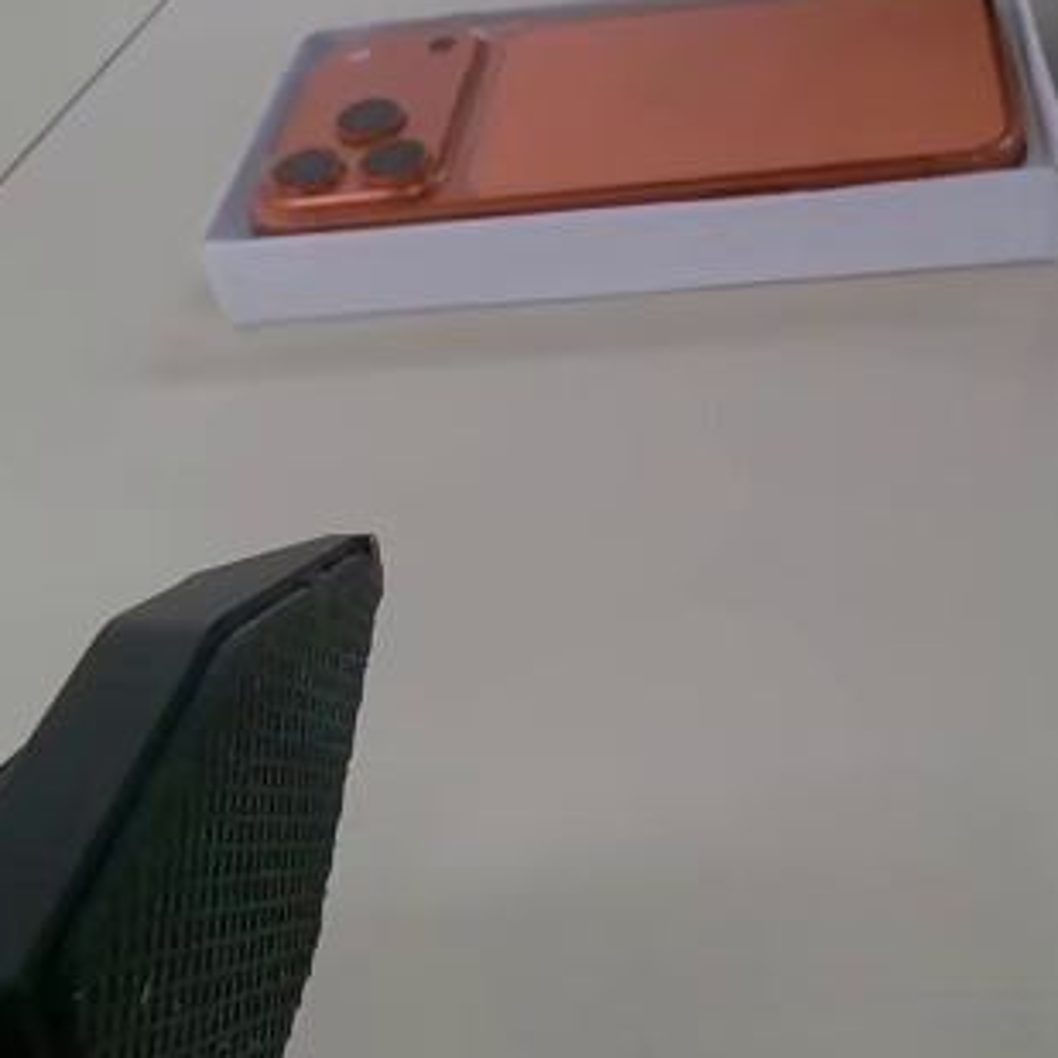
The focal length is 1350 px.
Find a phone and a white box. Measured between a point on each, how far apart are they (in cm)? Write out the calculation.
Phone: at (785, 94), depth ~ 28.1 cm
White box: at (991, 217), depth ~ 25.9 cm
Offset across the image ~ 4.8 cm
Depth offset = 28.1 - 25.9 = 2.2 cm
Straight-line distance = sqrt(offset across the image**2 + depth offset**2) = sqrt(4.8**2 + 2.2**2) = 5.3 cm
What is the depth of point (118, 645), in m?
0.075
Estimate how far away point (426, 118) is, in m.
0.291
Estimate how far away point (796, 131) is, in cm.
27.2
